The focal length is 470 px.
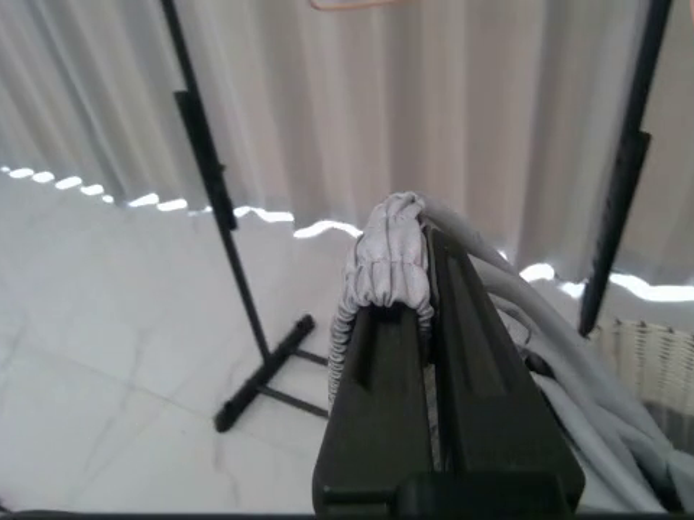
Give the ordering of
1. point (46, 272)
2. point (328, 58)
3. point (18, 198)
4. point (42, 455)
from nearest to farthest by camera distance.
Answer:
point (42, 455)
point (328, 58)
point (46, 272)
point (18, 198)

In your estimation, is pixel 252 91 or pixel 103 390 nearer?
pixel 103 390

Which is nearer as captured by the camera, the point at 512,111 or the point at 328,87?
the point at 512,111

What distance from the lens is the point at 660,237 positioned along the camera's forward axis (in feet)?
3.977

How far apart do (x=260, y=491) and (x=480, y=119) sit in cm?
107.3

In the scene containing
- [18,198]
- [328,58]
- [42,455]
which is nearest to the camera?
[42,455]

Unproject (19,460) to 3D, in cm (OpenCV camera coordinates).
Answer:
(-78.2, 47.9, 115.7)

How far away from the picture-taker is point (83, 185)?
7.454 feet

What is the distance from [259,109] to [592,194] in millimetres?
1087

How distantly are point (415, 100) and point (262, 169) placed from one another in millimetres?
680

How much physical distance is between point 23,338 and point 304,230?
95.4 centimetres

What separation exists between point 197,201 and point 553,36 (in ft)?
4.820

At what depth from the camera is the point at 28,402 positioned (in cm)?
129.3

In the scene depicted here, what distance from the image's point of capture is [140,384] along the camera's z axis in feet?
4.233

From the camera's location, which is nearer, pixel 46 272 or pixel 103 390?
pixel 103 390

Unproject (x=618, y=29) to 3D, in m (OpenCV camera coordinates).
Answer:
(0.600, -0.512, 0.992)

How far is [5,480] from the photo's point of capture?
112.1cm

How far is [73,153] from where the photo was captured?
86.30 inches

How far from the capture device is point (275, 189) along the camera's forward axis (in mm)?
1796

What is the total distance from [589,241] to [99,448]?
137.6 centimetres

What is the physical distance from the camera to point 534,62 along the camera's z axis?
1111 mm

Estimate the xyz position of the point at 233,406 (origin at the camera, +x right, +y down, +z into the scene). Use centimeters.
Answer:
(-27.4, 35.5, 115.0)

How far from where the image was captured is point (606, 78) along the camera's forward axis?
1.052 metres
